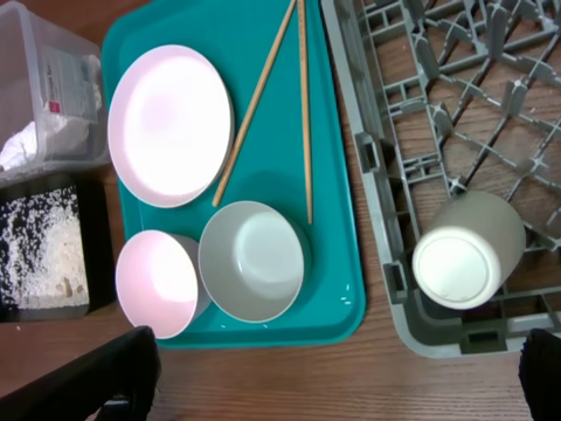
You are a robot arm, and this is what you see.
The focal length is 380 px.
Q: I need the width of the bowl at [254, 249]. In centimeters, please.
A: 11.6 centimeters
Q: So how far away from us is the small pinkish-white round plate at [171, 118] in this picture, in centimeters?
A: 45.4 centimeters
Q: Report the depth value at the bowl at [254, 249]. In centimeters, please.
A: 41.7 centimeters
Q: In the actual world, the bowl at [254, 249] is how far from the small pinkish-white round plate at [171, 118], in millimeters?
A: 191 millimeters
